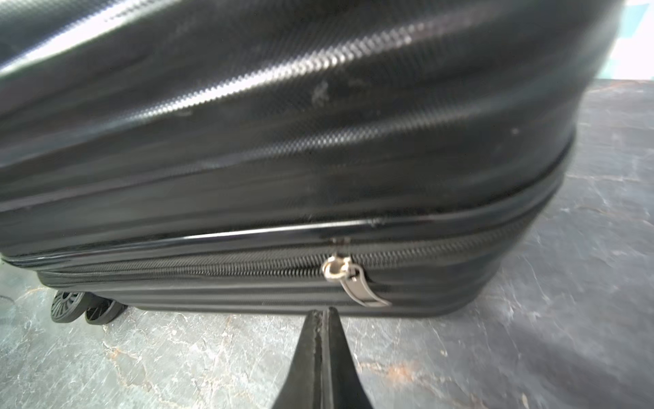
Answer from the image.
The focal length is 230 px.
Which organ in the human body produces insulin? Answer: Insulin is produced by the pancreas.
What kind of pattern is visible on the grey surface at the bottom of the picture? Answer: The grey surface has an irregular, mottled pattern with thin, crack-like lines.
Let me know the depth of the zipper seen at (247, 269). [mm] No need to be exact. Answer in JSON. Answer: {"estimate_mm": 106}
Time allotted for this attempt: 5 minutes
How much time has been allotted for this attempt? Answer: The time allotted for this attempt is 5 minutes.
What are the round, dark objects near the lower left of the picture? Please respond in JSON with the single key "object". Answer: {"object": "wheels"}
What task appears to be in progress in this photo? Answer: The gripper appears to be approaching the zipper pull on a black suitcase, possibly to open or close it.
